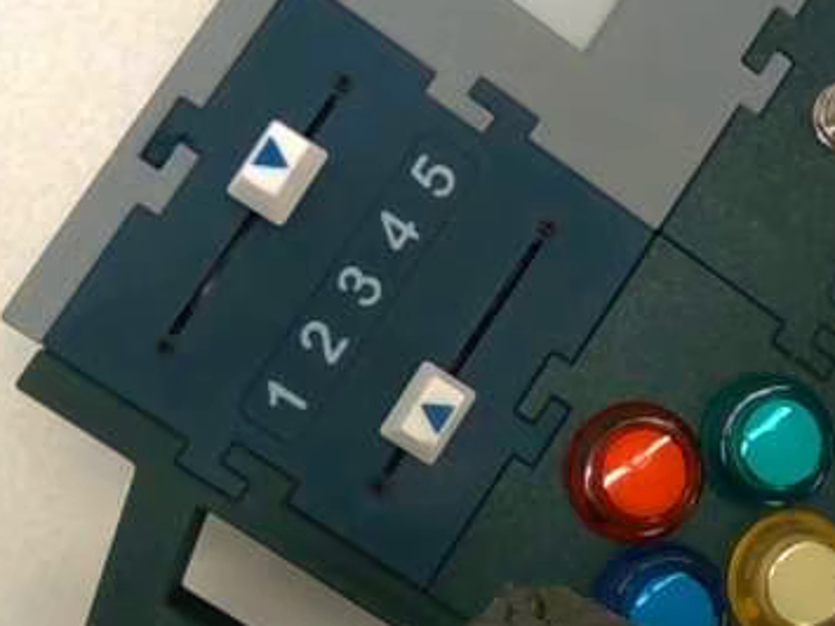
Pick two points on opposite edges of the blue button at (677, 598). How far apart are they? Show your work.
Physical size ≈ 2.8 cm
Opposite edges: (615, 560), (721, 625)
Size in pixels = sqrt((721 - 615)^2 + (625 - 560)^2) = 124 px
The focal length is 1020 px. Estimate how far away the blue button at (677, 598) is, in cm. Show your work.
Distance from the camera = focal length * physical size / size in pixels = 1020 * 2.8 / 124 = 23.0 cm
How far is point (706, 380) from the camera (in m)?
0.236
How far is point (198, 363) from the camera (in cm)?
21.7
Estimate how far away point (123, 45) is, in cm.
23.8
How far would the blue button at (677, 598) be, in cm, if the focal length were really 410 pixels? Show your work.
Distance from the camera = focal length * physical size / size in pixels = 410 * 2.8 / 124 = 9.3 cm
